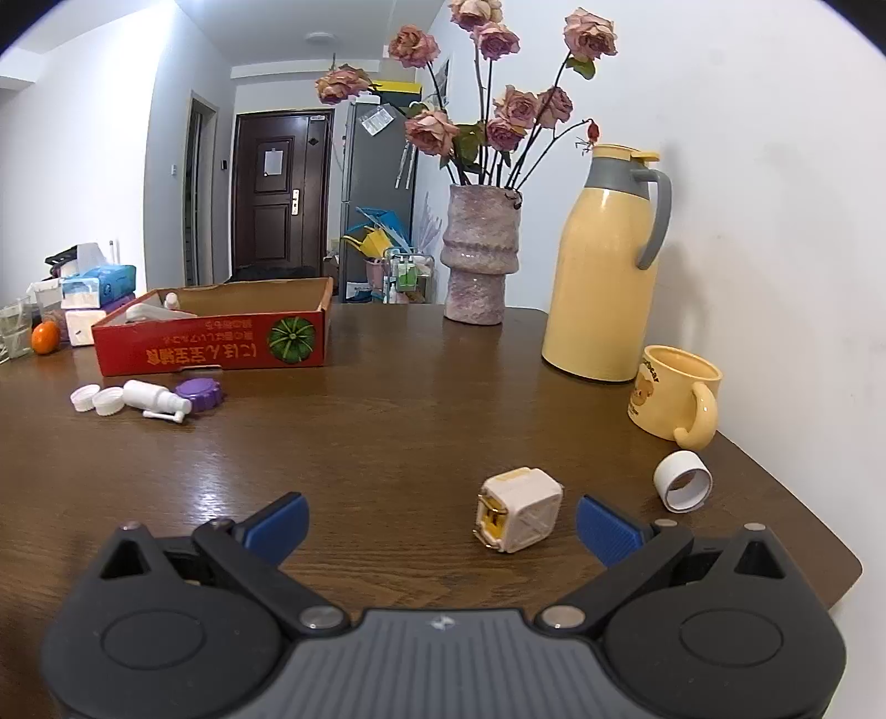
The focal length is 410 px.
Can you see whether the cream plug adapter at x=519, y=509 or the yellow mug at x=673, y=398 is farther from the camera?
Of the cream plug adapter at x=519, y=509 and the yellow mug at x=673, y=398, the one sitting further away is the yellow mug.

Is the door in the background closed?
Yes, it is closed.

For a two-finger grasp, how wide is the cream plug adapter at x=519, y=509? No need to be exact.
The true width of the cream plug adapter at x=519, y=509 is 2 inches.

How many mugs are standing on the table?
There is one mug on the table.

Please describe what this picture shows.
A robotic gripper with blue pads faces a dark wooden table holding a vase of pink flowers, a yellow jug, a mug, a red box and several small items, with a door and a refrigerator in the background.

